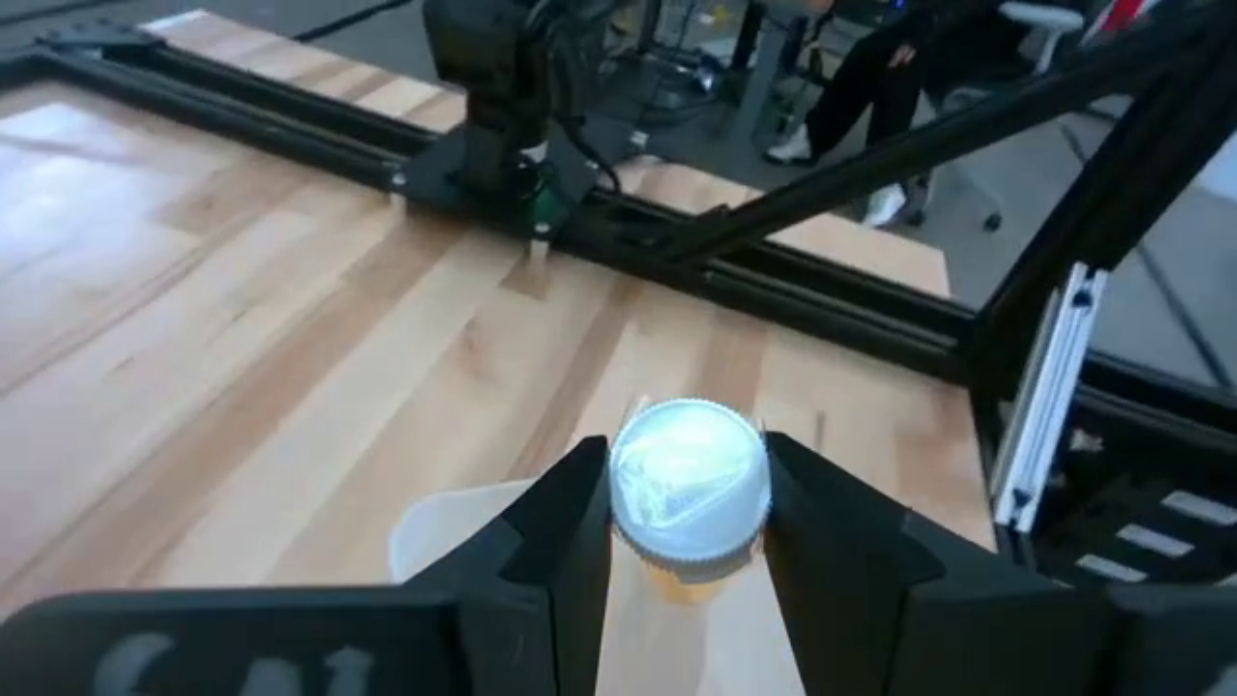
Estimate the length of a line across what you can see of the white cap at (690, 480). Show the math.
Physical size: about 2.9 cm
Opposite edges: (690, 399), (690, 582)
Size in the image = 582 - 399 = 183 px
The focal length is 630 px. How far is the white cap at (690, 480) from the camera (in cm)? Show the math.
Distance from the camera = focal length * physical size / size in the image = 630 * 2.9 / 183 = 10.0 cm
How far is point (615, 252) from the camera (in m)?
0.439
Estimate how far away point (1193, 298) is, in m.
2.279
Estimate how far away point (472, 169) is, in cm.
43.0
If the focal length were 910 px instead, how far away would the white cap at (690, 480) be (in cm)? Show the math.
Distance from the camera = focal length * physical size / size in the image = 910 * 2.9 / 183 = 14.4 cm
